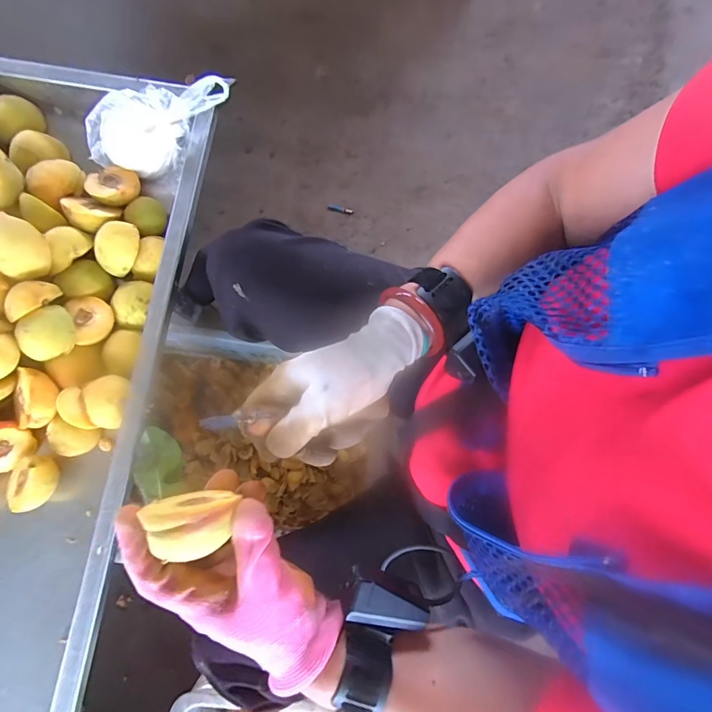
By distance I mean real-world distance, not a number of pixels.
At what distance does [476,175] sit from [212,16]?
893mm

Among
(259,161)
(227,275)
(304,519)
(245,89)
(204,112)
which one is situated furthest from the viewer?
(245,89)

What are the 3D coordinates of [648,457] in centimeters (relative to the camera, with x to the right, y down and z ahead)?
(14.8, 5.2, 20.1)

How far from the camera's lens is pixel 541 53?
116.7 cm

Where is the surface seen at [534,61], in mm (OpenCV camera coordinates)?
(523, -864, 1159)

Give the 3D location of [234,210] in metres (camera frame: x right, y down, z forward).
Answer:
(-0.298, -0.357, 0.972)

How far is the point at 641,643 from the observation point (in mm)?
169

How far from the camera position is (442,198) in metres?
1.032

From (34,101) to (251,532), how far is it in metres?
0.686

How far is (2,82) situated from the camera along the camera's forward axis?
1.760 ft

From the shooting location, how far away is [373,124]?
1095 millimetres

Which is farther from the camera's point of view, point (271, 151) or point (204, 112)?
point (271, 151)

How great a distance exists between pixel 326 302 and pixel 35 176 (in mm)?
410

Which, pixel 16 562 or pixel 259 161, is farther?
pixel 259 161

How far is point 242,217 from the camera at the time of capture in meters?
0.975

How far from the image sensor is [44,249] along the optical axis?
0.453 meters

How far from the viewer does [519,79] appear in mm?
1136

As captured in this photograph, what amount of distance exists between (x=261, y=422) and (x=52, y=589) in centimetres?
41.5

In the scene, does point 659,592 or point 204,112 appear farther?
point 204,112

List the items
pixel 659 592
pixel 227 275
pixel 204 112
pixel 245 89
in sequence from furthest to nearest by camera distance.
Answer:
pixel 245 89 > pixel 204 112 > pixel 227 275 > pixel 659 592

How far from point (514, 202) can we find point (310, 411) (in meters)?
0.228

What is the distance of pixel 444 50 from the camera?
45.47 inches

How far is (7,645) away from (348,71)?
145.7 cm
